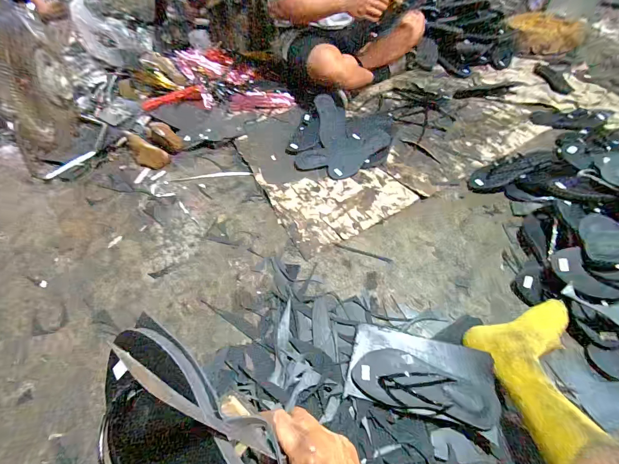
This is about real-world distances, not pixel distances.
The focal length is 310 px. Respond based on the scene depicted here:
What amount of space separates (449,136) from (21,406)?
4.518ft

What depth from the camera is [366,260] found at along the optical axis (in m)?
0.816

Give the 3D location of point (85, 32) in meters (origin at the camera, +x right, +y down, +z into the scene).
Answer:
(-1.071, -0.955, 1.504)

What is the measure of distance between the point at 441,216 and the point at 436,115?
20.29 inches

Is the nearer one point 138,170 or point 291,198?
point 291,198

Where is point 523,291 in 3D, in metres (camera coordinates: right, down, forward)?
(0.491, 0.136, 0.719)

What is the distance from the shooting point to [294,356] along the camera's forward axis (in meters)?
0.654

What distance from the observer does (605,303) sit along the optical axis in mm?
609

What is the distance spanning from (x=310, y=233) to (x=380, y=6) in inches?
34.59

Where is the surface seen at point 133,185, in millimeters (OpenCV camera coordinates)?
(-593, -155, 1056)

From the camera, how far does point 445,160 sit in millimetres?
1046

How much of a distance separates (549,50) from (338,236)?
141.0 centimetres

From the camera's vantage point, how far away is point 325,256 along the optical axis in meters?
0.818

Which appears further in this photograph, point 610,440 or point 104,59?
point 104,59

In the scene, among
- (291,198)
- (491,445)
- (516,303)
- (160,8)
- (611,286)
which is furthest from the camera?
(160,8)

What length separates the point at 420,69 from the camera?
1413mm

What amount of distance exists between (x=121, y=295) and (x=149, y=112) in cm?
79.6

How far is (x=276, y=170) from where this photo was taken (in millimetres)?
1036

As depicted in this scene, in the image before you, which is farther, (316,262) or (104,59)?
(104,59)

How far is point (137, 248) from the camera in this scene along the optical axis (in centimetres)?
88.0

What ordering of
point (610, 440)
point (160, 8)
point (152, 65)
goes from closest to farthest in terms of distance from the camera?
point (610, 440) < point (152, 65) < point (160, 8)

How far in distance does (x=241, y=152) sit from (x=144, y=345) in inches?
37.09

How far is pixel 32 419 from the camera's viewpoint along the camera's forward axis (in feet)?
2.042
